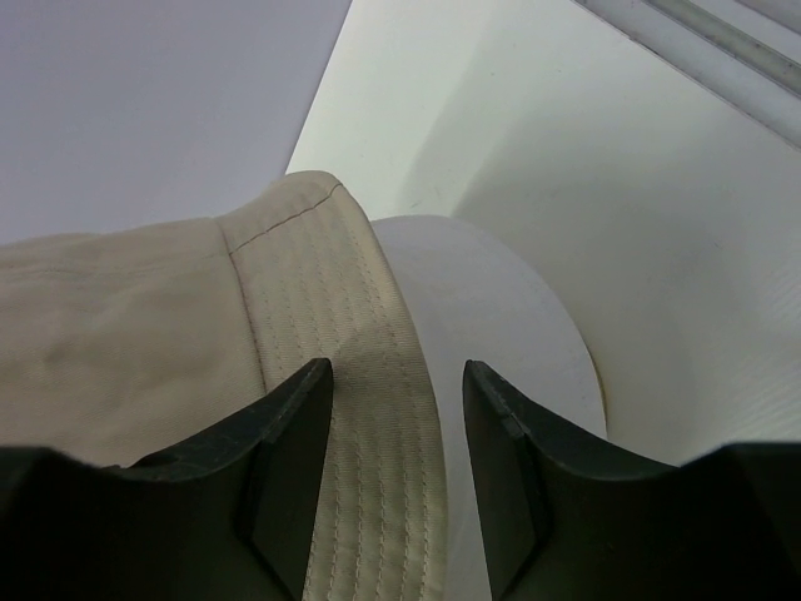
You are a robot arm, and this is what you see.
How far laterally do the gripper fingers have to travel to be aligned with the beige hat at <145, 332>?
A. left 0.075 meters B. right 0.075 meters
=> A
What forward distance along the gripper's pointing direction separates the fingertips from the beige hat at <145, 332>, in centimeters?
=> 0.8 centimeters
